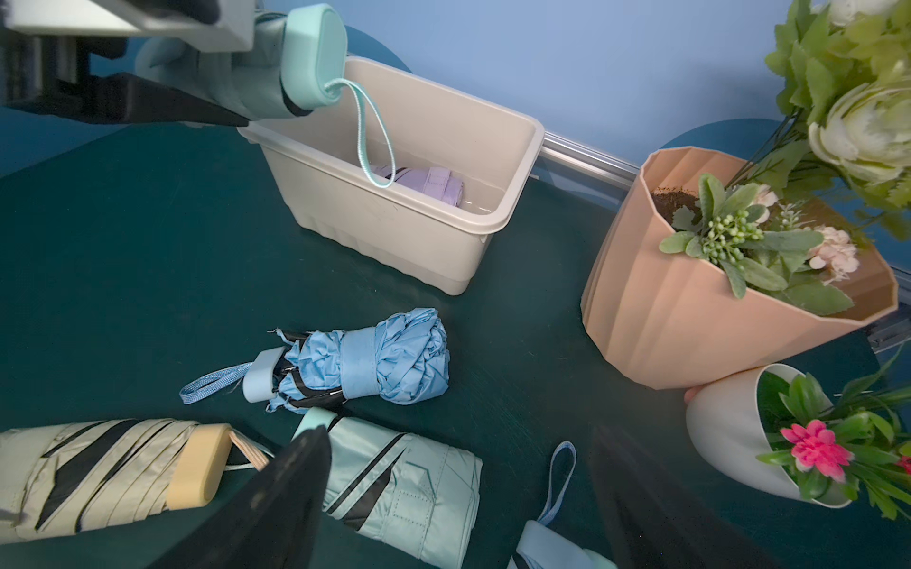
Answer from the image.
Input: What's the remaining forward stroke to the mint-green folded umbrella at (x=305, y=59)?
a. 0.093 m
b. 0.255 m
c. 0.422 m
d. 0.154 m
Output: d
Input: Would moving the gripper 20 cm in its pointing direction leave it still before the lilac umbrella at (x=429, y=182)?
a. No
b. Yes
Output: b
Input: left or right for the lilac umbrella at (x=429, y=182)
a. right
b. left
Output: b
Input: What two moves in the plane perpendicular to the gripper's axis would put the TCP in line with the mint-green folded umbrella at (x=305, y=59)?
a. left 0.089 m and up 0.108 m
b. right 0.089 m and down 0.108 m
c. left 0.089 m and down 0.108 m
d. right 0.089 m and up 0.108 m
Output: a
